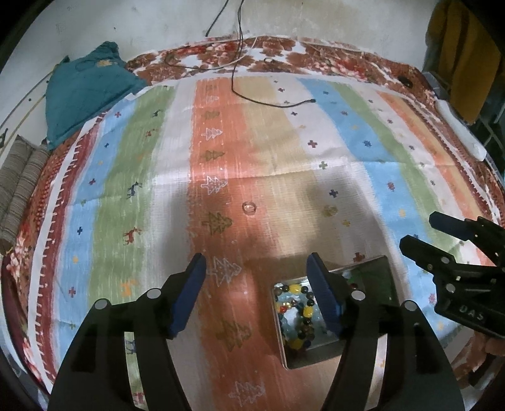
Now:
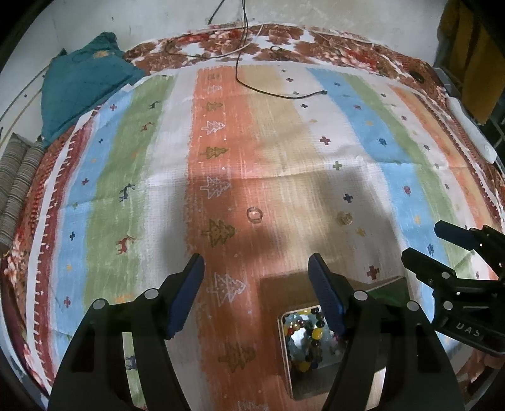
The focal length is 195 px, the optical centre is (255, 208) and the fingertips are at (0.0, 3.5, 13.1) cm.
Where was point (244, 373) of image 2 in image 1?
[241, 352]
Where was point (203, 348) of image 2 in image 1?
[202, 326]
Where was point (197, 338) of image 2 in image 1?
[196, 315]
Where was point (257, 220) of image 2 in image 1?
[251, 212]
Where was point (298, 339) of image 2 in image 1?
[291, 319]
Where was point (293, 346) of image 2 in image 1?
[286, 325]
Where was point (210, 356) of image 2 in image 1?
[208, 334]
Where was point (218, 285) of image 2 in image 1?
[217, 268]
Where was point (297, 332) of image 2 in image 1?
[289, 310]
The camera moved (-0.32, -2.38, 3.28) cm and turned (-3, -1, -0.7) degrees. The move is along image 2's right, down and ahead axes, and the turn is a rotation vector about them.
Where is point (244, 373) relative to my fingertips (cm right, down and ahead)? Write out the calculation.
Match in image 1: (241, 352)
Lens distortion: too large to triangulate
Estimated depth ≈ 15.5 cm
Right of the camera ≈ -1.2 cm
Down from the camera ≈ 18.0 cm
Offset = (right, down, depth) - fingertips = (-1.2, 18.0, 15.5) - (0.0, 3.5, 13.1) = (-1.2, 14.5, 2.4) cm
Is that point where the fingertips would close? no
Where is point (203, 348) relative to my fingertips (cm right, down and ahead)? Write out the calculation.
Match in image 1: (202, 326)
Lens distortion: too large to triangulate
Estimated depth ≈ 16.4 cm
Right of the camera ≈ -5.7 cm
Down from the camera ≈ 15.1 cm
Offset = (right, down, depth) - fingertips = (-5.7, 15.1, 16.4) - (0.0, 3.5, 13.1) = (-5.7, 11.6, 3.3) cm
Is that point where the fingertips would close? no
